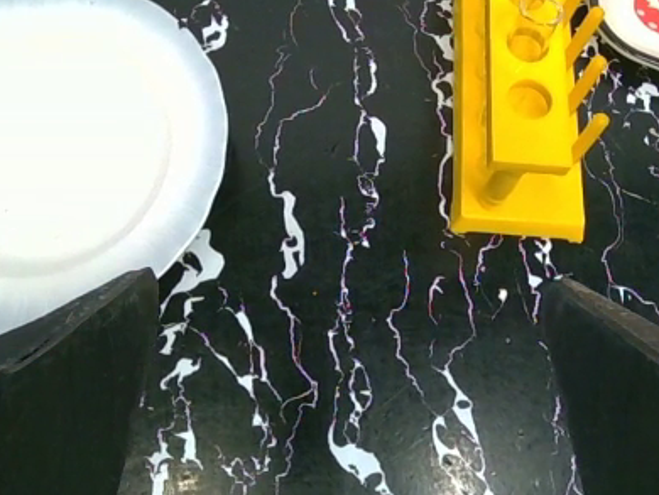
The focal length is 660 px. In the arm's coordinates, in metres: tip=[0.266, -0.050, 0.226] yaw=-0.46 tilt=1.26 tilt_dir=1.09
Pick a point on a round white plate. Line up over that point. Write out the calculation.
Round white plate: at (24, 149)
Going straight down, the gripper lands at: (327, 398)
Gap right in the image ≈ -0.177 m
Gap up in the image ≈ 0.132 m
Image right, in the arm's axes = (cos(yaw), sin(yaw)) = (cos(-0.46), sin(-0.46)) = (0.896, -0.444)
Image up, in the arm's axes = (-sin(yaw), cos(yaw)) = (0.444, 0.896)
Move = gap right * image right + gap up * image up = -0.177 * (0.896, -0.444) + 0.132 * (0.444, 0.896) = (-0.100, 0.197) m
New position = tip + move = (0.266, -0.050) + (-0.100, 0.197) = (0.166, 0.147) m
Length of the move = sqrt((-0.100)^2 + 0.197^2) = 0.221 m
Lined up before the move (within 0.02 m)? 0.221 >= 0.02, so no
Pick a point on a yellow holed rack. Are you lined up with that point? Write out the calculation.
Yellow holed rack: at (519, 146)
Going straight down, the gripper lands at: (327, 398)
Gap right in the image ≈ 0.084 m
Gap up in the image ≈ 0.107 m
Image right, in the arm's axes = (cos(yaw), sin(yaw)) = (cos(-0.46), sin(-0.46)) = (0.896, -0.444)
Image up, in the arm's axes = (-sin(yaw), cos(yaw)) = (0.444, 0.896)
Move = gap right * image right + gap up * image up = 0.084 * (0.896, -0.444) + 0.107 * (0.444, 0.896) = (0.123, 0.059) m
New position = tip + move = (0.266, -0.050) + (0.123, 0.059) = (0.389, 0.009) m
Length of the move = sqrt(0.123^2 + 0.059^2) = 0.136 m
Lined up (within 0.02 m)? 0.136 >= 0.02, so no
